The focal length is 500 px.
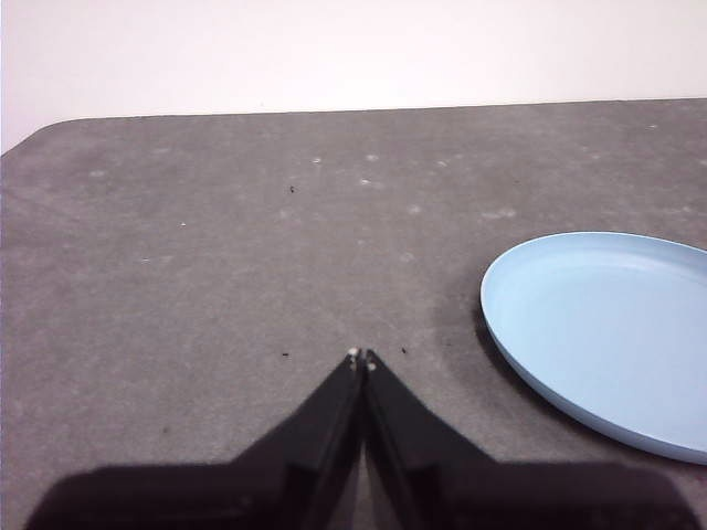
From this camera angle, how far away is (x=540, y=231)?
0.44 m

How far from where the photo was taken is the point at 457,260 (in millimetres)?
398

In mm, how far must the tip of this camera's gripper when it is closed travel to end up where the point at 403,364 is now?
170

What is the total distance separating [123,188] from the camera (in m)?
0.51

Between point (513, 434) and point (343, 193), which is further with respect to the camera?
point (343, 193)

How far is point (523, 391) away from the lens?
0.28 metres

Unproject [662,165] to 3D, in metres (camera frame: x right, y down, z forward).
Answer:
(0.339, -0.114, 0.569)

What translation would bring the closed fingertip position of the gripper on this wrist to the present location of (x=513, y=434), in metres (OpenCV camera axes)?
(0.077, 0.059, 0.124)

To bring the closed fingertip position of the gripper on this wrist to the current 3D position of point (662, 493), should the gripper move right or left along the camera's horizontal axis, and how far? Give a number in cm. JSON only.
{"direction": "right", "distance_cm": 3.2}

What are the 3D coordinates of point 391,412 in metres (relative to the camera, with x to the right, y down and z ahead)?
(0.006, 0.028, 0.095)

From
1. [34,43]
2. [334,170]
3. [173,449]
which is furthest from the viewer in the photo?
[34,43]

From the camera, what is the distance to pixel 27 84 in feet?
2.23

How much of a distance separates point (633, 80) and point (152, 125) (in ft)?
2.35

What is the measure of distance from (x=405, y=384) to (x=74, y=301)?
0.24 m

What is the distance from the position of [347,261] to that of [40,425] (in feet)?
0.73

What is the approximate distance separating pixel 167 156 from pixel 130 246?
21.4 cm

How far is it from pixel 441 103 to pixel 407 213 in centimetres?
36.8

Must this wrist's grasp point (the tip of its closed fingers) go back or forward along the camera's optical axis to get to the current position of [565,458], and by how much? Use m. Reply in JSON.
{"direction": "forward", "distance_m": 0.111}

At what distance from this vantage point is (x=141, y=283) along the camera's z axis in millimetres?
367

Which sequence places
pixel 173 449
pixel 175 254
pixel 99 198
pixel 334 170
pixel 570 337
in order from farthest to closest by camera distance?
pixel 334 170 > pixel 99 198 > pixel 175 254 > pixel 570 337 > pixel 173 449

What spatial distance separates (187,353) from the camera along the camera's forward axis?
0.30m

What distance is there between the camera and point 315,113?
2.411ft

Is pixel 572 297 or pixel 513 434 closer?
pixel 513 434

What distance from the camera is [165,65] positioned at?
69.0 centimetres

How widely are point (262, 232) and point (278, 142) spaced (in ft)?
0.76

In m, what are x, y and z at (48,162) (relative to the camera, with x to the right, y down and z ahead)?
(-0.352, -0.116, 0.566)

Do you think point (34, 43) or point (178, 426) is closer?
point (178, 426)
